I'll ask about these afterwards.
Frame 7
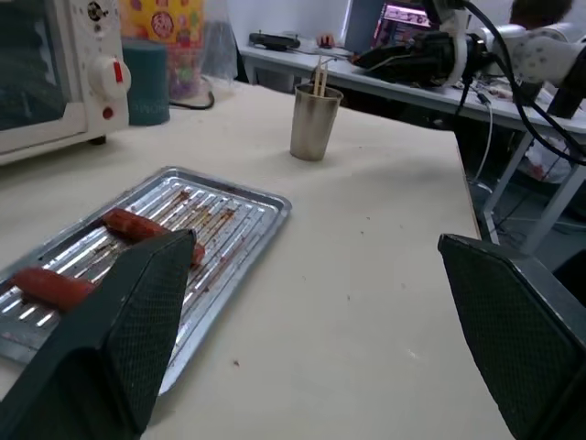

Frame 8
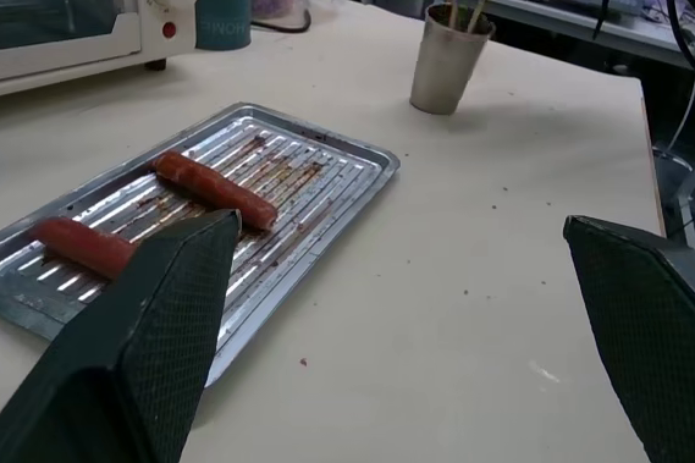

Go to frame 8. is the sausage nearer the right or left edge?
left
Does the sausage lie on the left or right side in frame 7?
left
